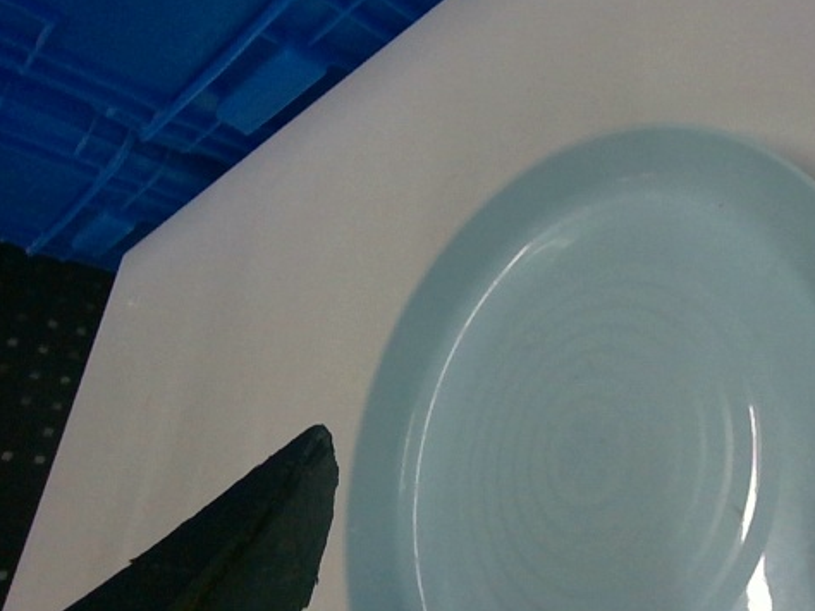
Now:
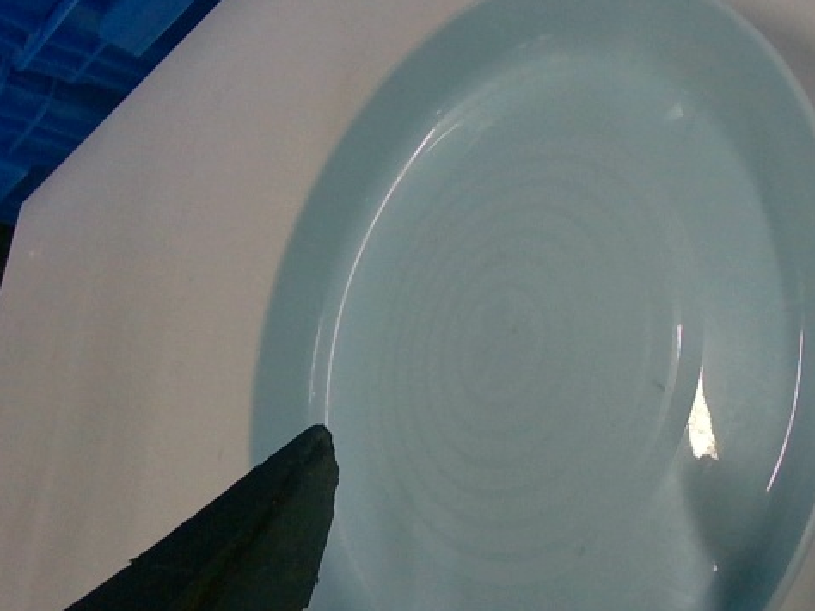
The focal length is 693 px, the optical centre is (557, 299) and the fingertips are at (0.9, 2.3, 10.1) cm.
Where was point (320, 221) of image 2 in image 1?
[421, 318]
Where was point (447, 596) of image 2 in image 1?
out of view
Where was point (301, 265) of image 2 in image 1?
[401, 358]
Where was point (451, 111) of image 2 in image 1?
[547, 229]
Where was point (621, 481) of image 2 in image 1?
[700, 596]
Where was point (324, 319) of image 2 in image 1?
[417, 410]
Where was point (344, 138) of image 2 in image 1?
[450, 246]
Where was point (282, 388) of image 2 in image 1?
[376, 473]
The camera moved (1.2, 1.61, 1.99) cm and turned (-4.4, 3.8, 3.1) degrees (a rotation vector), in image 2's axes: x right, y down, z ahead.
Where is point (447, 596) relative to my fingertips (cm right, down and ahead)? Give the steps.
Same point in image 1: out of view, so can't triangulate
Depth ≈ 17.1 cm
Right of the camera = (x - centre x) · depth / focal length = (447 - 557) · 17.1 / 693 = -2.7 cm
Down from the camera = (y - centre y) · depth / focal length = (596 - 299) · 17.1 / 693 = 7.3 cm
From the fingertips = (right, down, depth) - fingertips = (-2.7, 7.3, 17.1) - (0.9, 2.3, 10.1) = (-3.6, 5.0, 7.0) cm
Between the fingers? no
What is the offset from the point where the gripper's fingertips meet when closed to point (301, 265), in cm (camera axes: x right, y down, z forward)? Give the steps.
Same point in image 1: (401, 358)
Lens distortion: small
Without the rotation = (401, 358) rotated by (4.4, -3.8, -3.1) degrees = (355, 315)
Disparity in x = 355 - 301 = 54 px
Pixels from centre = 355 - 557 = -202 px
Depth = (focal length · move right - pixels from centre · move ahead) / disparity = (693 · 1.2 - (-202) · 1.99) / 54 = (831.6 - (-401.98)) / 54 = 1233.58 / 54 = 22.8 cm
Right of the camera = (x - centre x) · depth / focal length = (301 - 557) · 22.8 / 693 = -8.4 cm
Down from the camera = (y - centre y) · depth / focal length = (265 - 299) · 22.8 / 693 = -1.1 cm
From the fingertips = (right, down, depth) - fingertips = (-8.4, -1.1, 22.8) - (0.9, 2.3, 10.1) = (-9.3, -3.4, 12.7) cm
Between the fingers? no
